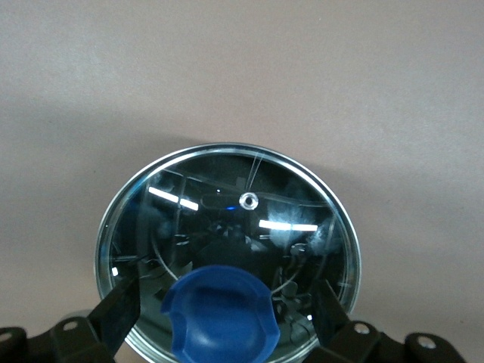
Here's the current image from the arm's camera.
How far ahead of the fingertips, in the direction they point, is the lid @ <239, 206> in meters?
0.069 m
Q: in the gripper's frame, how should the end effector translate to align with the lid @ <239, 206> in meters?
Right: 0.006 m and up: 0.040 m
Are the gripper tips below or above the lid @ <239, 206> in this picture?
Below
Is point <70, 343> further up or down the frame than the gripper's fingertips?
Down
